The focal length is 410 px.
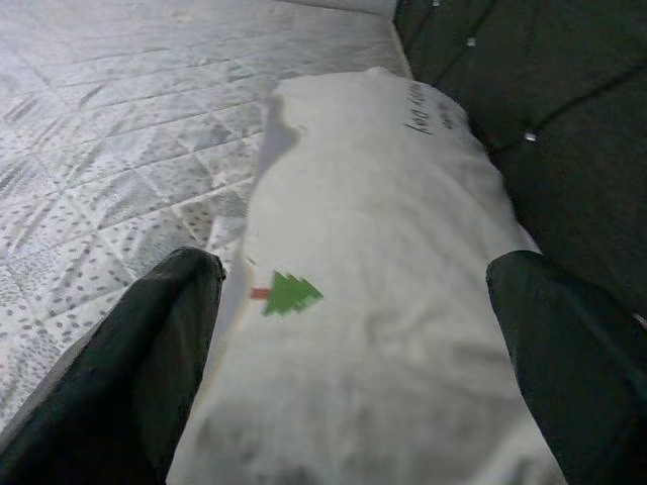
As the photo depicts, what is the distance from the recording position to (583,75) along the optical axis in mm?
419

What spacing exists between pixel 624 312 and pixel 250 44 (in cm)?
109.9

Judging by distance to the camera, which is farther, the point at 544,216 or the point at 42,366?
the point at 544,216

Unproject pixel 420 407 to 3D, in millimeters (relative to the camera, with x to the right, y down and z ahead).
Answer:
(70, 123, 301)

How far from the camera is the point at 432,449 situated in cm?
30.2

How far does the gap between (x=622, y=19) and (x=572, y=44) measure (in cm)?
6.3

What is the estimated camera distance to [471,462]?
0.996ft

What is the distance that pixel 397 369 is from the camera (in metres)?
0.305

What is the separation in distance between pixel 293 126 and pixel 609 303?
1.558 ft

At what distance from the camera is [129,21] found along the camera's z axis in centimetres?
101.8

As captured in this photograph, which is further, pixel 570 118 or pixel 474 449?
pixel 570 118

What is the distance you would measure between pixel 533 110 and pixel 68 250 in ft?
1.938

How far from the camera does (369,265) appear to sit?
342 millimetres

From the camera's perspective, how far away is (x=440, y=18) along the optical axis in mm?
857

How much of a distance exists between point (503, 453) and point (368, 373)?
0.113 meters

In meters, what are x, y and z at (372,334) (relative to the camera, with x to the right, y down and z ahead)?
(0.037, 0.073, 0.315)

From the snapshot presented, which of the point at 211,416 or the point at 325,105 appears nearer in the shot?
the point at 211,416

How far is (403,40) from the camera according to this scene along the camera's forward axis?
1.117 meters

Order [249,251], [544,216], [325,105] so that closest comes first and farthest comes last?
1. [249,251]
2. [544,216]
3. [325,105]

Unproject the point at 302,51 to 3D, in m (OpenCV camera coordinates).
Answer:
(-0.055, -0.478, 1.042)

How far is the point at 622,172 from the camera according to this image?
0.358m

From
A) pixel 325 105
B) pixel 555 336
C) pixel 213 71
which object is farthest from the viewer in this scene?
pixel 213 71

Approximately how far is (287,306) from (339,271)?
0.051m
